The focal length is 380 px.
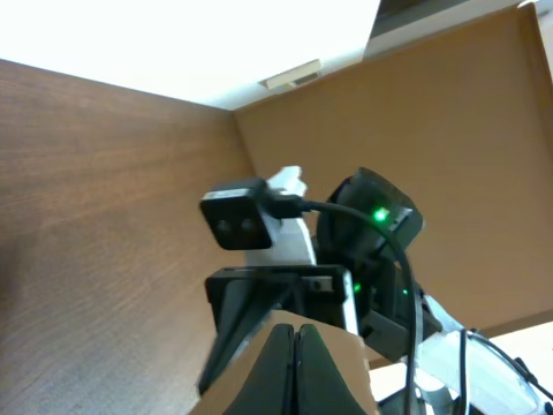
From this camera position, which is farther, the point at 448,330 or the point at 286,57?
the point at 286,57

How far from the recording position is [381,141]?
0.945 metres

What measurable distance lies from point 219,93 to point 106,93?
0.316 m

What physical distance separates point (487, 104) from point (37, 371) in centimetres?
101.5

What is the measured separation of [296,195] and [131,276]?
0.239 meters

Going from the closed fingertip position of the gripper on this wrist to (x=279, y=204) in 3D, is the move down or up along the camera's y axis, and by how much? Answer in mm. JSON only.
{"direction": "up", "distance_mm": 36}

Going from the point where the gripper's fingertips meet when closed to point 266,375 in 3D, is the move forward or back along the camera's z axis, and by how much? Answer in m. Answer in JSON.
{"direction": "back", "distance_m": 0.028}

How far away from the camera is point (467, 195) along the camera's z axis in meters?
0.951

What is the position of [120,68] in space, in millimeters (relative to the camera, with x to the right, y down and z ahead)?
(-180, -161, 445)

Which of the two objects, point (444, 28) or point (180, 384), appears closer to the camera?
point (180, 384)

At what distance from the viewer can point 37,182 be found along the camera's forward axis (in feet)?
1.055

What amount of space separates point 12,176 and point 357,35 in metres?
0.581

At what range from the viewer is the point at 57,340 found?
291 millimetres

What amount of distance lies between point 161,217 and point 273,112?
21.76 inches

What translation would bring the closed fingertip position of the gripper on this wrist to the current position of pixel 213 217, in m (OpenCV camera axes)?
(-0.044, -0.028, 0.145)

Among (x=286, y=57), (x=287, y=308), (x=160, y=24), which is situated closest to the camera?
(x=287, y=308)

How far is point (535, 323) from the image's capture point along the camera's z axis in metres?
0.994

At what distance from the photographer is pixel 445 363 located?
13.43 inches

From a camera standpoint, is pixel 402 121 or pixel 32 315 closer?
pixel 32 315

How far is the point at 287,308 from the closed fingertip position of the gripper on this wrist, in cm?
13.6

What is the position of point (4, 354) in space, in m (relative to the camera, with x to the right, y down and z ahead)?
(-0.176, 0.095, 0.252)

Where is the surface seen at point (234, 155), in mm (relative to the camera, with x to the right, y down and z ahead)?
(-95, -120, 867)

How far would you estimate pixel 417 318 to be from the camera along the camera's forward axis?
314 mm

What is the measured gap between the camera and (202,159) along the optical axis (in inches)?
26.51

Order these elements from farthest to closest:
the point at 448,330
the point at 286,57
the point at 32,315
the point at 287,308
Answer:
the point at 286,57
the point at 448,330
the point at 32,315
the point at 287,308

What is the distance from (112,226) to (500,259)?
3.219 feet

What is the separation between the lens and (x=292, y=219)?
9.76 inches
